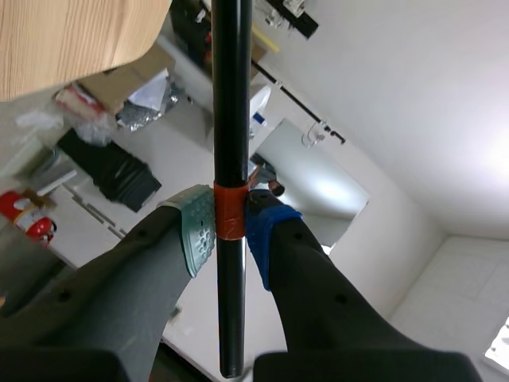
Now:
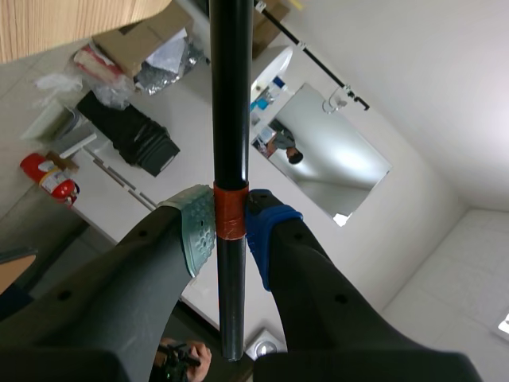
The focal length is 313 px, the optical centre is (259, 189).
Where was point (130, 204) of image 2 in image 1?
[109, 241]
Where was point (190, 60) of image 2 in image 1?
[172, 98]
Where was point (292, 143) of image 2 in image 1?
[273, 176]
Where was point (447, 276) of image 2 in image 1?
[431, 304]
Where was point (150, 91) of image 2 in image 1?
[132, 128]
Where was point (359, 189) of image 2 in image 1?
[340, 219]
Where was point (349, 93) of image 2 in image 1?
[325, 128]
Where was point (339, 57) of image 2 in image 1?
[315, 94]
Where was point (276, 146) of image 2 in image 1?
[258, 180]
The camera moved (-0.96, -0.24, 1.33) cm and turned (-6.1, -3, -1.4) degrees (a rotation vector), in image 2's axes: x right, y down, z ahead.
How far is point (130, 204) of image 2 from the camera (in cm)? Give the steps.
Same point in image 1: (109, 241)
Lens distortion: small
Corrected for the turn = (109, 241) rotated by (6.1, 3, 1.4) degrees = (129, 203)
Parallax in x = 129 - 130 = -1 px, too small to triangulate
Depth by eye ~ 221.3 cm
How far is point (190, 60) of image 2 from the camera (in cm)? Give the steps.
Same point in image 1: (172, 98)
Lens distortion: small
Corrected for the turn = (172, 98) rotated by (6.1, 3, 1.4) degrees = (189, 60)
Parallax in x = 189 - 190 = -1 px, too small to triangulate
Depth by eye ~ 187.5 cm
